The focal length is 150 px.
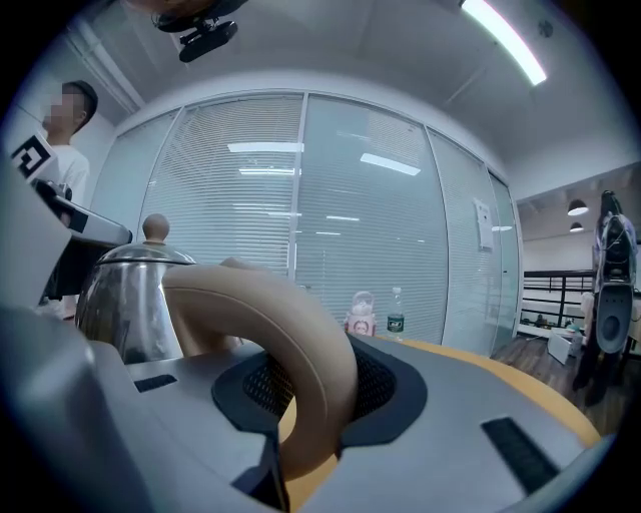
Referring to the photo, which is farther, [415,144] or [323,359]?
[415,144]

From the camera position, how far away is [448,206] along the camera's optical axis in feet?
3.032

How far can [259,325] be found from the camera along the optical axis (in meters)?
0.065

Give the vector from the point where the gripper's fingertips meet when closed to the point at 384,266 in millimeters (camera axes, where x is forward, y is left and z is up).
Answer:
(711, -362, 0)

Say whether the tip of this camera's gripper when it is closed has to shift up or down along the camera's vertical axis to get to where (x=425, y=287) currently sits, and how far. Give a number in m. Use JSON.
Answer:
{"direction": "down", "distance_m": 0.141}

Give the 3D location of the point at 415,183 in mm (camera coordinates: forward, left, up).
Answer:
(892, -652, 507)

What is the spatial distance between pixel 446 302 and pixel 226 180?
1605 mm

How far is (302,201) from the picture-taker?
0.784m

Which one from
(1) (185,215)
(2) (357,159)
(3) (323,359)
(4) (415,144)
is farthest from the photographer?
(4) (415,144)

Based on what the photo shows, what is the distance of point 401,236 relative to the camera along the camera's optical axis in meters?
0.844

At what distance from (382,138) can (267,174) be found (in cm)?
85.2

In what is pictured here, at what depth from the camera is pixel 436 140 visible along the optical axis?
98.9 cm

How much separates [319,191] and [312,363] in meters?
0.844

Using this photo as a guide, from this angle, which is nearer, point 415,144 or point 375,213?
point 375,213

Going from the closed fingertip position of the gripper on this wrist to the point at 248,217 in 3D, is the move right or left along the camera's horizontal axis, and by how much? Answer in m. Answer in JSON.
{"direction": "left", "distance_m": 0.375}

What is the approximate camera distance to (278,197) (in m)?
0.770

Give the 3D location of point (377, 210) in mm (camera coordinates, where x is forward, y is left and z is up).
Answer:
(836, -327, 269)

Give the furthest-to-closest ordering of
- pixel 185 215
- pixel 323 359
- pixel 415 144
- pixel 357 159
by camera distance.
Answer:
pixel 415 144 → pixel 357 159 → pixel 185 215 → pixel 323 359

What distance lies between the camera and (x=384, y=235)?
0.830 meters

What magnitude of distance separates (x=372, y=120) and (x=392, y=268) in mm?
1120

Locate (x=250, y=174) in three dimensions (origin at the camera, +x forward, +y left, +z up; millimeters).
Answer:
(749, 398, 464)

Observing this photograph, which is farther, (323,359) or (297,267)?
(297,267)

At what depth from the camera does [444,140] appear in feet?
3.340

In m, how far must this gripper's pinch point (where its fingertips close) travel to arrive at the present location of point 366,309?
0.486

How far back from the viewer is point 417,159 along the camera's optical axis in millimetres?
919

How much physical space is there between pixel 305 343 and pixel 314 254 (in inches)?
28.13

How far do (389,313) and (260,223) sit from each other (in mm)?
724
